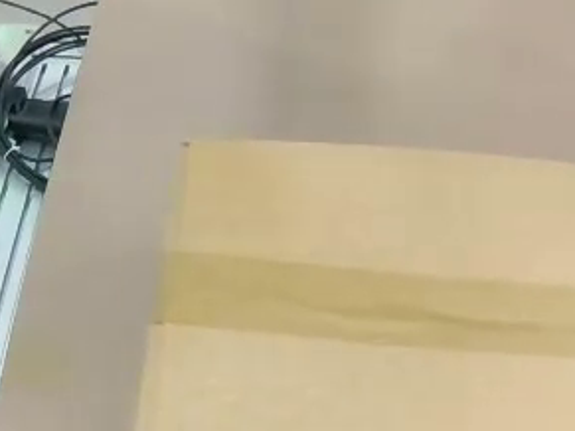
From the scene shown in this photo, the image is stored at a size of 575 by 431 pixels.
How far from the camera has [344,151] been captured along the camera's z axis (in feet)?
1.518

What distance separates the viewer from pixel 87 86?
0.619 m

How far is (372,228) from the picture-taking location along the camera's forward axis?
16.79 inches

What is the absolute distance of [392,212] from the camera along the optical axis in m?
0.435

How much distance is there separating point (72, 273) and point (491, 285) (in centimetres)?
29.4

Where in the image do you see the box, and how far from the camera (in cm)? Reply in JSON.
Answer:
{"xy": [439, 356], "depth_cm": 37.9}

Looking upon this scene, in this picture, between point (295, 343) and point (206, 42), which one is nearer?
point (295, 343)

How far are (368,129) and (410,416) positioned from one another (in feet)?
1.060

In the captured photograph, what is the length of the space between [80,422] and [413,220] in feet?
0.822

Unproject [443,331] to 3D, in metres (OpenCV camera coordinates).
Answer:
(0.089, 0.063, 0.389)

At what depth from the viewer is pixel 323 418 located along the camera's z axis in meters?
0.353

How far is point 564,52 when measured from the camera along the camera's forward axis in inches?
29.35

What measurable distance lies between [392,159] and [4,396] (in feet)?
0.997

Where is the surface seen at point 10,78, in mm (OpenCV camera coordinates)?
(-307, -162, 748)

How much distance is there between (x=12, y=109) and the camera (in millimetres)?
737

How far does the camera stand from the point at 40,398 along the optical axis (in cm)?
43.9

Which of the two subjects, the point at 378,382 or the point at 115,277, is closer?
the point at 378,382
